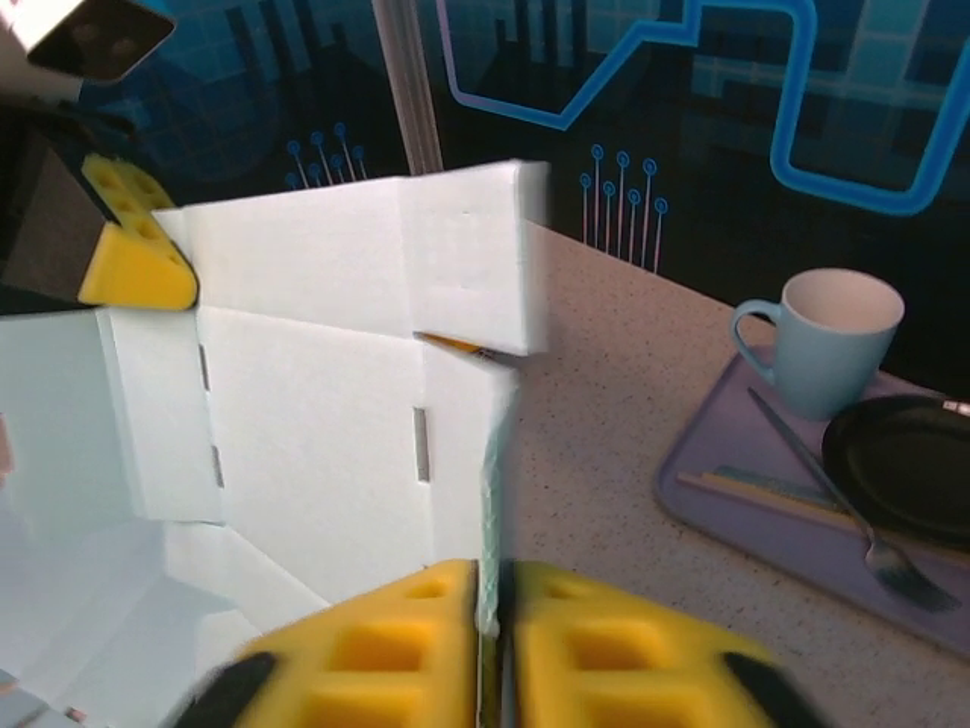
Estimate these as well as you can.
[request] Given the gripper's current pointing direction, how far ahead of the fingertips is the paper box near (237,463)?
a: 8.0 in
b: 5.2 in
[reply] b
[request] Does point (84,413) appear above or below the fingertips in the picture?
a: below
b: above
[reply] b
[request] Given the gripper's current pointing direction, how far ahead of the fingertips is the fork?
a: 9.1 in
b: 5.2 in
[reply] a
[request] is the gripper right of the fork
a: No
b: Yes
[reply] a
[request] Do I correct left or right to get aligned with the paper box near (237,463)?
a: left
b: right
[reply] a
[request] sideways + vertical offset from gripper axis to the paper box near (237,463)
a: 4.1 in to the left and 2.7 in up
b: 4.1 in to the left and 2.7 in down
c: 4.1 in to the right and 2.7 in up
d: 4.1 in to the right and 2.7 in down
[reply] b
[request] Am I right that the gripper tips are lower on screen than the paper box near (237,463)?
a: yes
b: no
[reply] a
